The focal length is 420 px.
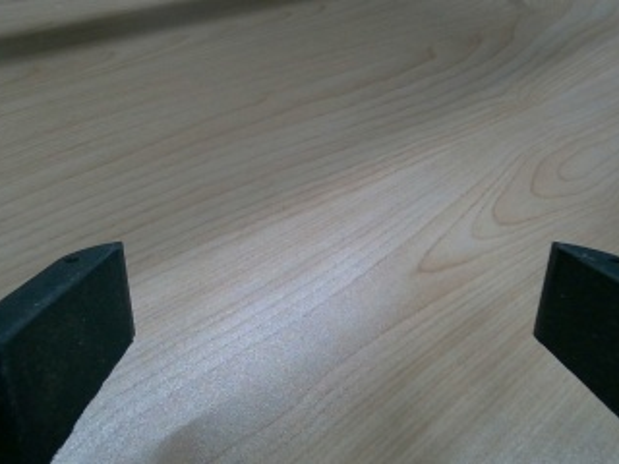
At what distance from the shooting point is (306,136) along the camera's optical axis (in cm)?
19.6

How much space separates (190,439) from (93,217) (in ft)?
0.286

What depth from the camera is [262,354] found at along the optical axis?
118 millimetres

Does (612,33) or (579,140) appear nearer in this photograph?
(579,140)

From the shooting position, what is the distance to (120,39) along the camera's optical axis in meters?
0.249

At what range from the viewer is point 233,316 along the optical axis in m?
0.126

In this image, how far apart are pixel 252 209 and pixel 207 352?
0.060m

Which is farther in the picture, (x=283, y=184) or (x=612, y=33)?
(x=612, y=33)

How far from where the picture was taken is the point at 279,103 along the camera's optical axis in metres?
0.213

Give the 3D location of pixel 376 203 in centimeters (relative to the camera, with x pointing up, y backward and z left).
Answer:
(1.1, -16.8, -2.6)

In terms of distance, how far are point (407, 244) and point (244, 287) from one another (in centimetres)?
6.1

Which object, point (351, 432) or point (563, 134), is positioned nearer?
point (351, 432)

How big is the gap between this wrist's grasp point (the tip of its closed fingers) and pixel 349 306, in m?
0.026

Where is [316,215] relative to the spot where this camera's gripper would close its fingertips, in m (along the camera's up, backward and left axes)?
(0.014, -0.046, 0.002)

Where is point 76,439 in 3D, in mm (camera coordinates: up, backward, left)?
(-50, -97, 56)

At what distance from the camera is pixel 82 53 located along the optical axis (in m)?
0.231

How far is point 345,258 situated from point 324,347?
3.5 centimetres

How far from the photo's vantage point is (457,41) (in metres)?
0.295

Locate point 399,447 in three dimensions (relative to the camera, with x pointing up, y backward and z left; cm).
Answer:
(-5.4, -10.6, -2.2)

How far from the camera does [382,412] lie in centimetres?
11.1

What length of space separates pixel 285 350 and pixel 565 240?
0.388 ft

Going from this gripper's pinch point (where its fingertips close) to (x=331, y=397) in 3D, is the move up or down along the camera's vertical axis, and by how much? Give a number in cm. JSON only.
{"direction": "down", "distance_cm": 3.7}

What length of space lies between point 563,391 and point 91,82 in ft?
0.781

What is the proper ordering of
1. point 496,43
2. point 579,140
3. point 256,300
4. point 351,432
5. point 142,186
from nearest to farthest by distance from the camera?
1. point 351,432
2. point 256,300
3. point 142,186
4. point 579,140
5. point 496,43

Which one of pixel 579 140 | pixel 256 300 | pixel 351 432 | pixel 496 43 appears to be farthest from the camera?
pixel 496 43

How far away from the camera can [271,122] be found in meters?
0.200

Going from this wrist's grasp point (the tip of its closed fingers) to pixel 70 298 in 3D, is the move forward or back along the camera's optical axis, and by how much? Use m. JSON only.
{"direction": "back", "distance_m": 0.047}
